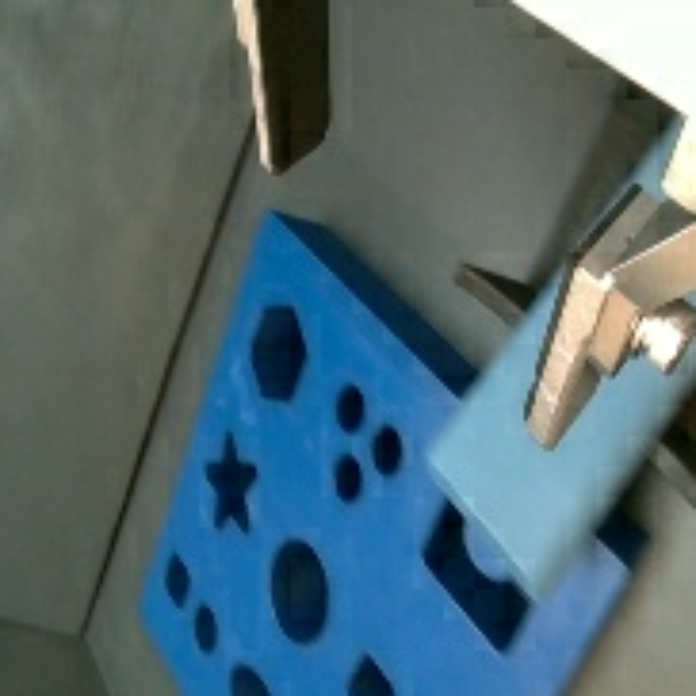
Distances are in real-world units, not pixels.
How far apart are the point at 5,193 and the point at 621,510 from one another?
405 millimetres

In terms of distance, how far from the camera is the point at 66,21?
0.380 m

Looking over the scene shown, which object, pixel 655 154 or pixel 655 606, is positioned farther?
pixel 655 606

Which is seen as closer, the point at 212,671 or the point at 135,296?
the point at 212,671

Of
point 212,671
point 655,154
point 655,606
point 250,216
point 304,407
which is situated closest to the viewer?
point 655,154

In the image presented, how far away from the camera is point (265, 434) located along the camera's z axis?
1.103ft

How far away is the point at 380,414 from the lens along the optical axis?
289 mm

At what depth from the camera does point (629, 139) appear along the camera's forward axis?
26.2cm

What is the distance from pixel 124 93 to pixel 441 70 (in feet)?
0.681

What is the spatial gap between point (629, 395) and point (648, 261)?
0.360 feet

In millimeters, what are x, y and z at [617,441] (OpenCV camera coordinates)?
(88, 23, 191)

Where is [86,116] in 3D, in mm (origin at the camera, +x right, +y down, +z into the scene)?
(-170, -113, 399)

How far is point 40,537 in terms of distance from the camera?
19.76 inches

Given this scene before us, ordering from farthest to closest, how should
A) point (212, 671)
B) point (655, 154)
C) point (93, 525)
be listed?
point (93, 525) → point (212, 671) → point (655, 154)

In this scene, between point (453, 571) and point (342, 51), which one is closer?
point (453, 571)

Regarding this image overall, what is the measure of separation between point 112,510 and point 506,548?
0.402m

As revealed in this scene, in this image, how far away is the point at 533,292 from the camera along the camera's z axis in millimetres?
278

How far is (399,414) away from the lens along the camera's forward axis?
28.2 cm

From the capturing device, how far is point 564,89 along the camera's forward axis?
0.287m

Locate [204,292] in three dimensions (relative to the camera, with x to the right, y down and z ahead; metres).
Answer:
(-0.105, -0.030, 0.446)

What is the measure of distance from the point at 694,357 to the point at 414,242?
6.58 inches

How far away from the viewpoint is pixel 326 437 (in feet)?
1.014

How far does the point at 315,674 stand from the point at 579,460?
0.182m
